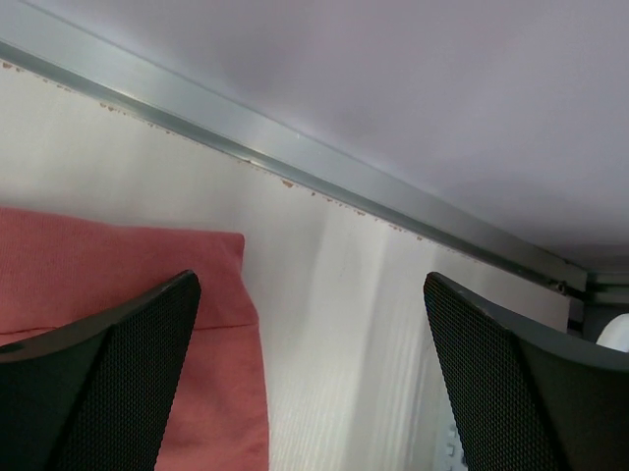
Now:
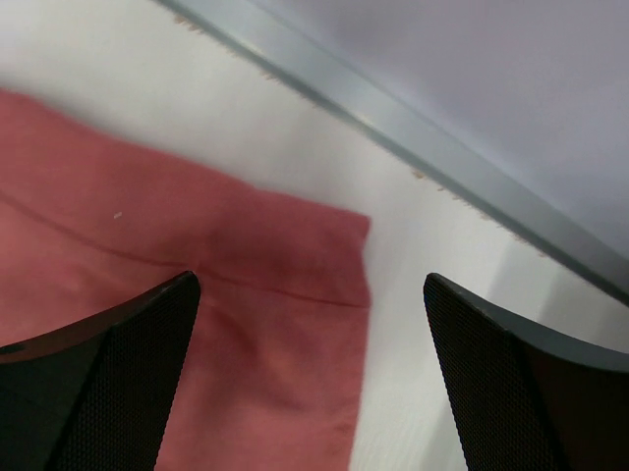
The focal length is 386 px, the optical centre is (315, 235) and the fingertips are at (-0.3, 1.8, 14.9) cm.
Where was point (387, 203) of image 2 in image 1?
[259, 217]
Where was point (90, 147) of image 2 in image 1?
out of view
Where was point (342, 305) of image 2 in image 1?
[229, 327]
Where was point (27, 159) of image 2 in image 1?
out of view
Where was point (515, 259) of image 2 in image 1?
[396, 247]
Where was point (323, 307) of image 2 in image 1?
[211, 334]
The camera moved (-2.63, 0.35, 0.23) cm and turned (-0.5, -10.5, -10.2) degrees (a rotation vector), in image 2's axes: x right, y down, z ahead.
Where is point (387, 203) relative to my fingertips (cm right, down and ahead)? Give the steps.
Match in image 1: (259, 217)
Lens distortion: small
With the camera's turn undone = (259, 217) rotated by (0.5, 10.5, 10.2) degrees = (334, 211)
Disparity in x = 334 - 387 = -53 px
Pixels from centre = 334 - 315 = 19 px
Depth = (focal length * move right - pixels from centre * move ahead) / disparity = (386 * (-2.63) - 19 * 0.23) / (-53) = (-1015.18 - 4.37) / (-53) = -1019.55 / (-53) = 19.2 cm
Right of the camera = (x - centre x) * depth / focal length = (387 - 315) * 19.2 / 386 = 3.6 cm
Down from the camera = (y - centre y) * depth / focal length = (203 - 235) * 19.2 / 386 = -1.6 cm
Offset = (right, down, depth) - fingertips = (3.6, -1.6, 19.2) - (-0.3, 1.8, 14.9) = (3.9, -3.4, 4.3) cm
Between the fingers? no
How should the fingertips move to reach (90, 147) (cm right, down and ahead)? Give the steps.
Match in image 1: out of view, so can't triangulate
Depth by eye ~ 14.7 cm
Right of the camera = (x - centre x) * depth / focal length = (90 - 315) * 14.7 / 386 = -8.6 cm
Down from the camera = (y - centre y) * depth / focal length = (147 - 235) * 14.7 / 386 = -3.4 cm
Offset = (right, down, depth) - fingertips = (-8.6, -3.4, 14.7) - (-0.3, 1.8, 14.9) = (-8.3, -5.2, -0.2) cm
Between the fingers? no
